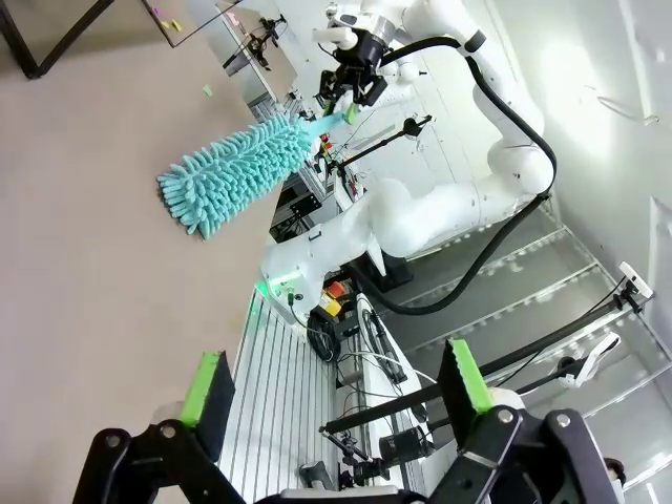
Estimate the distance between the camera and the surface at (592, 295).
approx. 2.9 meters
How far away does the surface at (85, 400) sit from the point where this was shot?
approx. 0.2 meters
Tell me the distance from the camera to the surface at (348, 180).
approx. 2.7 meters
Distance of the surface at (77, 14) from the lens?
approx. 0.4 meters
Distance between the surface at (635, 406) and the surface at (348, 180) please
approx. 2.7 meters
